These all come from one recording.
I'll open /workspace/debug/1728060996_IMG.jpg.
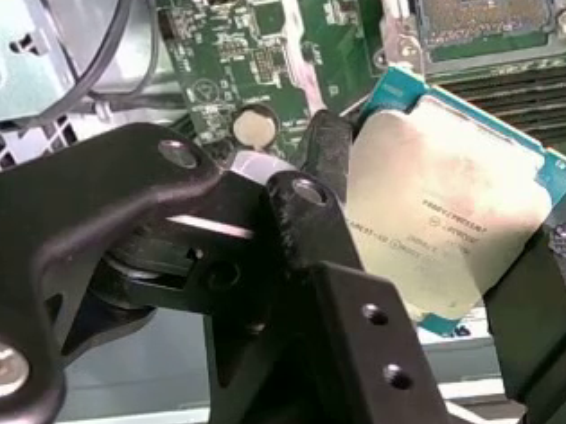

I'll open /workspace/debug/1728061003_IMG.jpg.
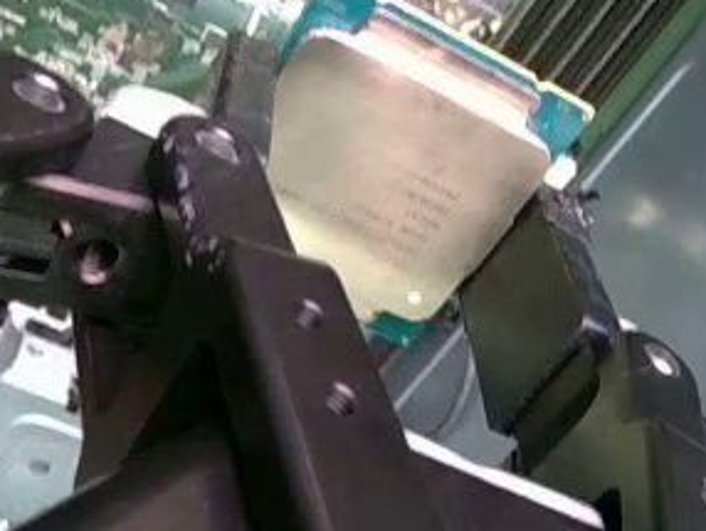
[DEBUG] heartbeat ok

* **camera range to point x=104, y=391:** 10.5cm.
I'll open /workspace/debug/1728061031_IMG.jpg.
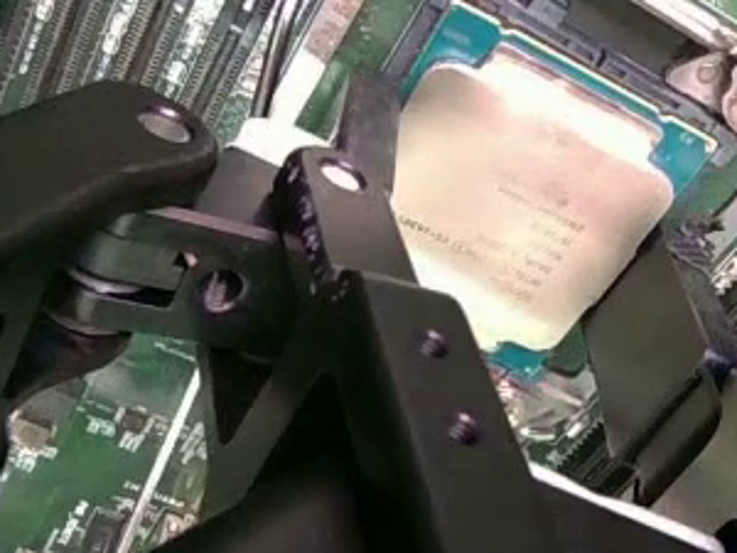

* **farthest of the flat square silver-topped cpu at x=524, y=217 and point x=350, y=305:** The flat square silver-topped cpu at x=524, y=217.
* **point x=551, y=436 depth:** 18.3cm.
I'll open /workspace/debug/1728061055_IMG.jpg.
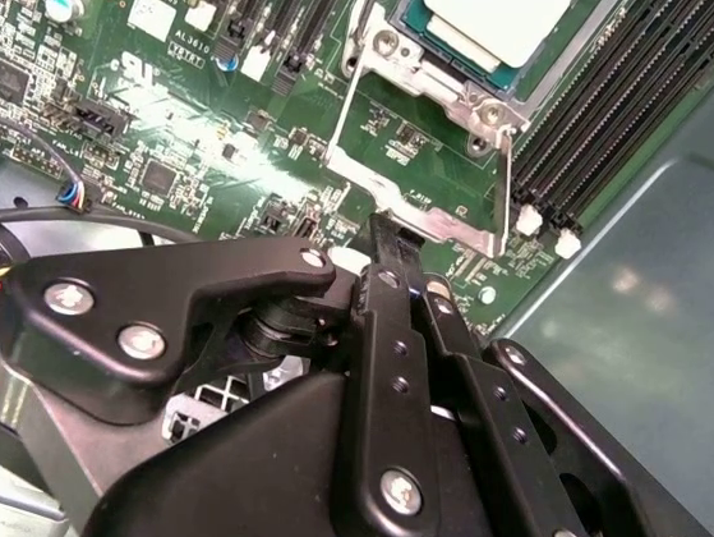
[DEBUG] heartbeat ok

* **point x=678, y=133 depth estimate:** 19.5cm.
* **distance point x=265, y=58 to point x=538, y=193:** 11.5cm.
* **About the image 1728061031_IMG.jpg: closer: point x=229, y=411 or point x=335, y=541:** Point x=335, y=541.
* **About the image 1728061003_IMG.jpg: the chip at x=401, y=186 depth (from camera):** 14.6cm.
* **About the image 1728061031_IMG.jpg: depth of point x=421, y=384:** 8.0cm.
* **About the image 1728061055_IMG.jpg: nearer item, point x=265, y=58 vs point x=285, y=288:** Point x=285, y=288.
